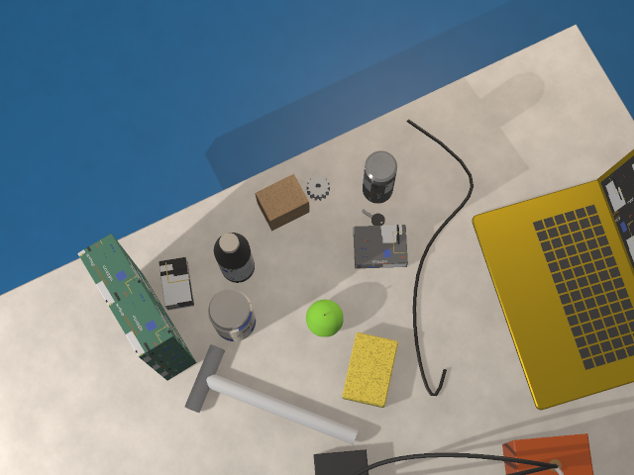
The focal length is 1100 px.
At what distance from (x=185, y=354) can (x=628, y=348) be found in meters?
0.73

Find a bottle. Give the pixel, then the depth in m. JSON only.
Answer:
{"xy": [234, 257], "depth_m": 1.726}

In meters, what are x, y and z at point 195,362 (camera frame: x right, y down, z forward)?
(-0.201, 0.208, 1.818)

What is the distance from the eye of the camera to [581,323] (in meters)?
1.82

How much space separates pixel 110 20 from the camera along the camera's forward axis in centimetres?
293.3

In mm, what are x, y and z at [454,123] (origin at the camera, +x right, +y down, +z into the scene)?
(241, -201, 1925)

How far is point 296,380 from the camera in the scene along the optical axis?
1.82 metres

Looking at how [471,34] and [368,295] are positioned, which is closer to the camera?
[368,295]

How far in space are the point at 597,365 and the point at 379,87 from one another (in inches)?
49.92

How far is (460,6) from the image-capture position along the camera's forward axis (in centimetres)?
293.2

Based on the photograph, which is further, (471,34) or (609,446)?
(471,34)

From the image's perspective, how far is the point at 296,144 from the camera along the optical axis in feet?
9.32

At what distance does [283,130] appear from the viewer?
9.357 feet

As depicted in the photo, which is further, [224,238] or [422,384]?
[422,384]

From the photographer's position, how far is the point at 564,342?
5.956ft

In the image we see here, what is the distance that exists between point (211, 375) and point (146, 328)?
0.27 metres

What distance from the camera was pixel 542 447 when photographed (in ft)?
5.49

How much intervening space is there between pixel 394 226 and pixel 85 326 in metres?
0.55
